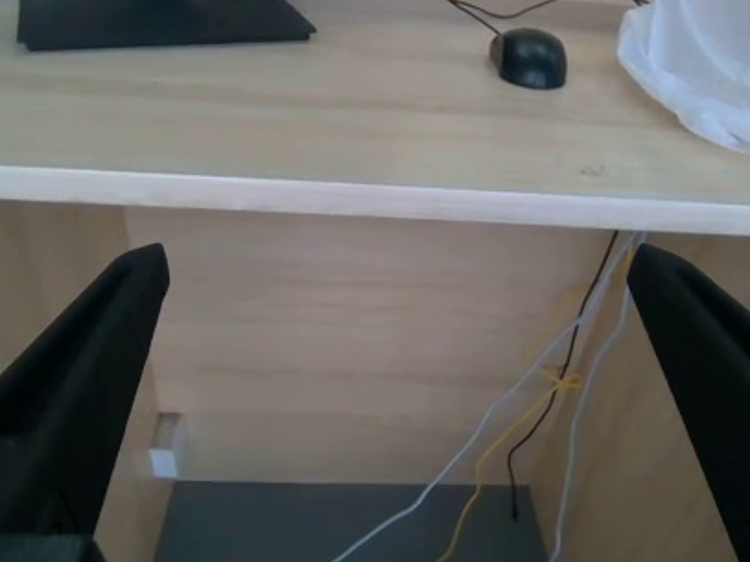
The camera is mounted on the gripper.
the black mouse camera range	17.9in
the black mouse physical width	2.2in
